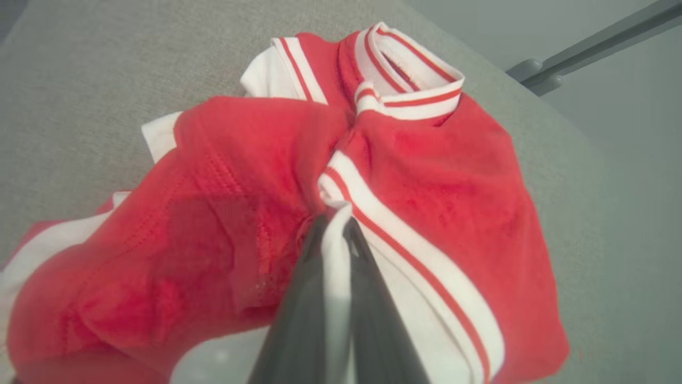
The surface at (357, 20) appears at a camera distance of 0.222 metres.
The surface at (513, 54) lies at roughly 0.507 metres from the camera.
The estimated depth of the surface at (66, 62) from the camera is 0.137 metres.
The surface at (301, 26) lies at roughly 0.197 metres from the camera.
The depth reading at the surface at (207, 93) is 0.161 metres.
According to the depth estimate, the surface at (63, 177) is 0.128 metres from the camera.
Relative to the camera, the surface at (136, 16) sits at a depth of 0.154 metres.
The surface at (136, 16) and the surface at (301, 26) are 0.107 metres apart.
